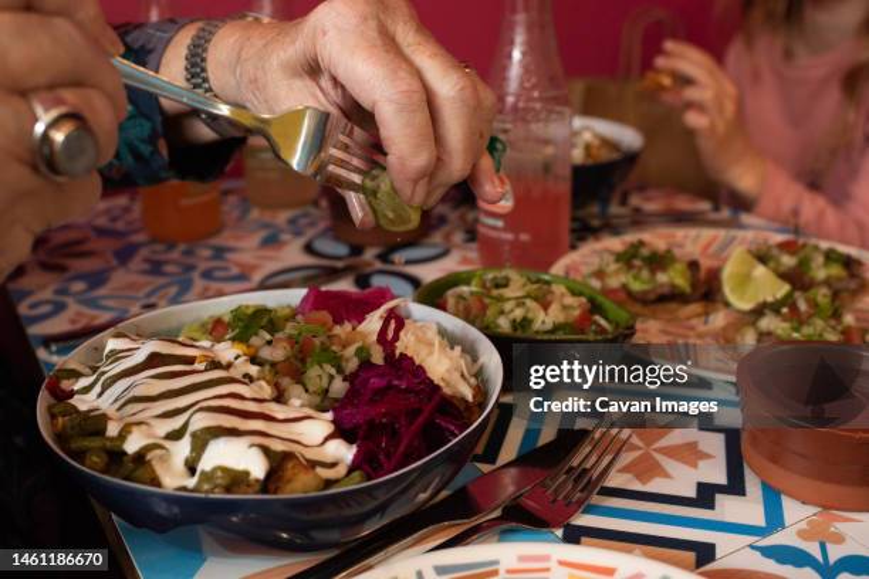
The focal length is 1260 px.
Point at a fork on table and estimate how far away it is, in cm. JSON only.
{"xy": [555, 491], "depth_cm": 58.4}
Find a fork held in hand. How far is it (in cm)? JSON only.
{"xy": [286, 136], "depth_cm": 62.4}
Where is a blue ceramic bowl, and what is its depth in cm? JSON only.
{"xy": [284, 511], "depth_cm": 50.8}
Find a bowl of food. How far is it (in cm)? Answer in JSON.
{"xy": [271, 412], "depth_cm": 54.9}
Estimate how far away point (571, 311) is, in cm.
69.9
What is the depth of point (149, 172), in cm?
86.6
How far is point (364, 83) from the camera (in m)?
0.626
